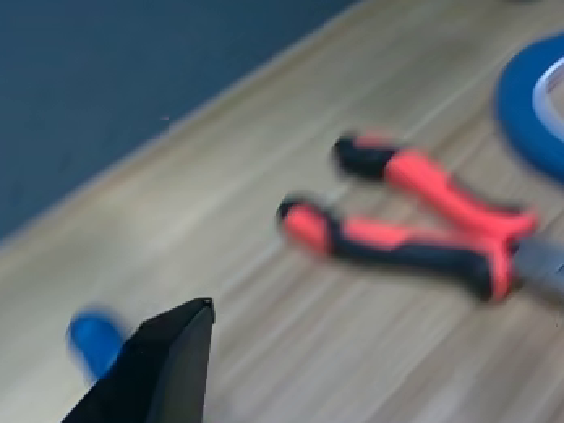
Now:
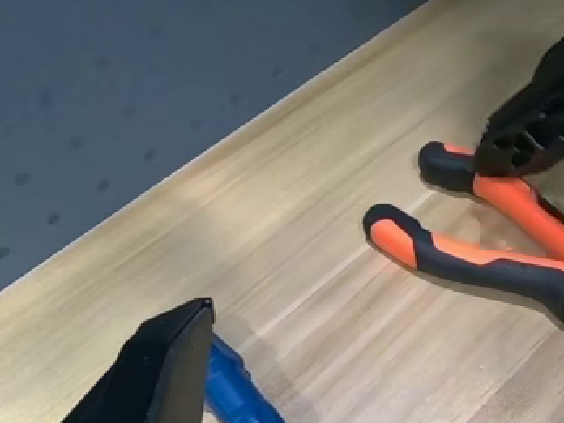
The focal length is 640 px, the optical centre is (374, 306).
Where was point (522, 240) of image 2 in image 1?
[436, 229]
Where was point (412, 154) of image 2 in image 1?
[327, 150]
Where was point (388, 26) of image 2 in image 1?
[305, 37]
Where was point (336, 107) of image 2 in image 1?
[253, 113]
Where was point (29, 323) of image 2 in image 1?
out of view
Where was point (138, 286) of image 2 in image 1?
[52, 292]
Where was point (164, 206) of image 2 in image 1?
[80, 215]
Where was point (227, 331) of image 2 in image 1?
hidden
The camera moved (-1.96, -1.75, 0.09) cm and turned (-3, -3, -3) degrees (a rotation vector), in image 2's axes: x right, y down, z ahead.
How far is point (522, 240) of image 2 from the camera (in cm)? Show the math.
In image 1: (436, 229)
Lens distortion: small
With the camera's turn undone = (436, 229) rotated by (3, 3, 3) degrees = (476, 198)
Shift in x = 476 - 522 = -46 px
Pixels from centre = 476 - 374 = 102 px
Depth = (focal length × move right - pixels from centre × move ahead) / shift = (640 × (-1.96) - 102 × 0.09) / (-46) = (-1254.4 - 9.18) / (-46) = -1263.58 / (-46) = 27.5 cm
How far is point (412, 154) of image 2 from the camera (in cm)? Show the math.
In image 1: (327, 150)
Lens distortion: small
With the camera's turn undone = (327, 150) rotated by (3, 3, 3) degrees = (369, 113)
Shift in x = 369 - 412 = -43 px
Pixels from centre = 369 - 374 = -5 px
Depth = (focal length × move right - pixels from centre × move ahead) / shift = (640 × (-1.96) - (-5) × 0.09) / (-43) = (-1254.4 - (-0.45)) / (-43) = -1253.95 / (-43) = 29.2 cm
